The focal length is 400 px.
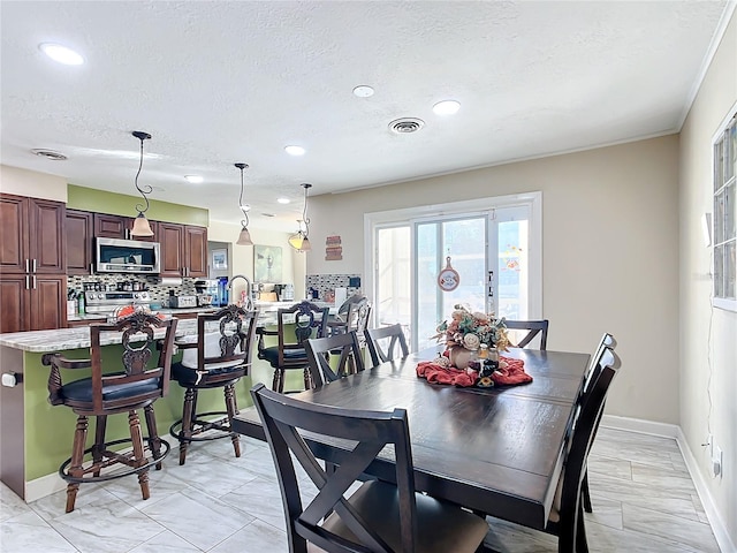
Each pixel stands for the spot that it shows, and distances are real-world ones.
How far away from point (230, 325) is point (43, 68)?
1.82 m

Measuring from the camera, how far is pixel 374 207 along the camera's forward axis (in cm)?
485

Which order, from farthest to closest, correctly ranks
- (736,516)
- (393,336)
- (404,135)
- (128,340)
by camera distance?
(404,135)
(393,336)
(128,340)
(736,516)

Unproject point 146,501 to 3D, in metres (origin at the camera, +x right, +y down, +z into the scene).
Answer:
(-1.26, 1.28, 2.29)

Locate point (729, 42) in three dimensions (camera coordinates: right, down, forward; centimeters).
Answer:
(160, -104, 178)

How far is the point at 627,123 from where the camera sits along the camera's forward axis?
9.72 ft

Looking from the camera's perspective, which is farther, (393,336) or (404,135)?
(404,135)

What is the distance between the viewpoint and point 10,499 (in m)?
2.33

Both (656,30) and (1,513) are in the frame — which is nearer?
(656,30)

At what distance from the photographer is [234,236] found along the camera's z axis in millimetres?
8156

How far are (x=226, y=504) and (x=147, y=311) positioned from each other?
3.83 ft

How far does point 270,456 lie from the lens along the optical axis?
9.37 ft

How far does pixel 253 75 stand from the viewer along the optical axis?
2.24m

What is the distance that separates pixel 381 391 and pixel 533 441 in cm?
71

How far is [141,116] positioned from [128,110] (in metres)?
0.12

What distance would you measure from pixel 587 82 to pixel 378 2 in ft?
4.63

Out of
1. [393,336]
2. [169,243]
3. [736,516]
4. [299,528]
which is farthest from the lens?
[169,243]

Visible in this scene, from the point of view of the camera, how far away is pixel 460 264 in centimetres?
421

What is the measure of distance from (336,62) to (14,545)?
9.36 feet

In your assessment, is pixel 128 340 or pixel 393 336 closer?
pixel 128 340

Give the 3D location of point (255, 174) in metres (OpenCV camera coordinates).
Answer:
(-1.23, -1.10, 4.36)

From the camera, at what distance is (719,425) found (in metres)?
2.01

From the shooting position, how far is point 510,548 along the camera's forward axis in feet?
6.14
